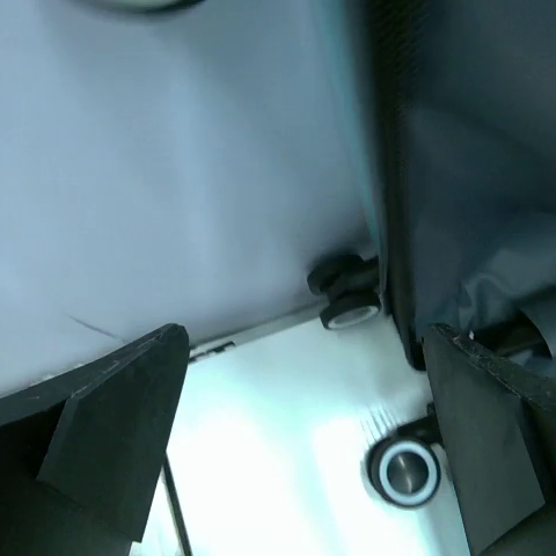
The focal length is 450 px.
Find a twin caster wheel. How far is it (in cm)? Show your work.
Location: (348, 278)
Endpoints: (338, 255), (355, 324)
Size in pixels = sqrt((355 - 338)**2 + (324 - 255)**2) = 71 px
Real size ~ 6.3 cm
Distance from the camera = focal length * real size / size in pixels = 450 * 6.3 / 71 = 39.9 cm
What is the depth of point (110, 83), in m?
0.189
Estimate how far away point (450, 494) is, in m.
0.388
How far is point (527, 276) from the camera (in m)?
0.336
